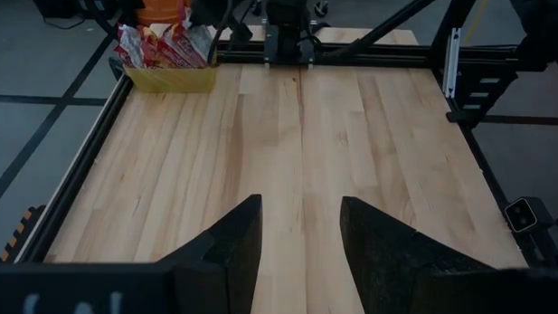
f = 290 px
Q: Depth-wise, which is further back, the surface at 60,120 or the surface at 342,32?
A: the surface at 60,120
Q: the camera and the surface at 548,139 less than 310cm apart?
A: yes
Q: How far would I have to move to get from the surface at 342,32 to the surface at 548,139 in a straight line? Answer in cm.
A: 178.1cm
